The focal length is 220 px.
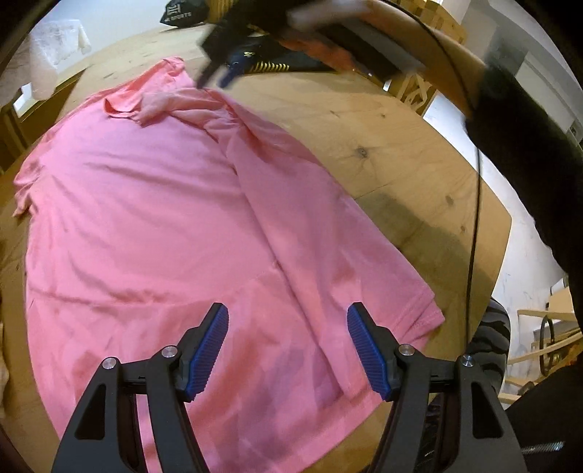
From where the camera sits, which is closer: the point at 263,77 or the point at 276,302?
the point at 276,302

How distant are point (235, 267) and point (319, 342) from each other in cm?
8.5

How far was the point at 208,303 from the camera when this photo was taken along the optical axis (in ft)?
0.51

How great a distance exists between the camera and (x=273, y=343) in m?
0.15

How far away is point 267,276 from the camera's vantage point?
0.17 meters

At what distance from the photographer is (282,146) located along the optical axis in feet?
0.73

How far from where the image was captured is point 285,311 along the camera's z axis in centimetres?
16.2

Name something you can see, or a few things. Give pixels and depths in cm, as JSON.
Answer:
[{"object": "wooden table", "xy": [401, 120], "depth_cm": 35.3}, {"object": "pink shirt", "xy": [146, 218], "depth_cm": 17.3}]

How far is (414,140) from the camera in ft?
1.06

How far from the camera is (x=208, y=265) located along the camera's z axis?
0.548ft

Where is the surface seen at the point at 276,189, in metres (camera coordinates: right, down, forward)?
(-0.012, -0.051, 0.203)

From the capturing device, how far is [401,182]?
0.26 meters

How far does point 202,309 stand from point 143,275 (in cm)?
5.8

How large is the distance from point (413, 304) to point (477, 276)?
0.14 m

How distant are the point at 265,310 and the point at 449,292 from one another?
0.647 feet

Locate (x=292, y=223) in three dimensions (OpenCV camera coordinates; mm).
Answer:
(2, -18, 190)

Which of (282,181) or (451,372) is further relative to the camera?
(282,181)

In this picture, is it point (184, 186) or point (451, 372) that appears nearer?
point (451, 372)
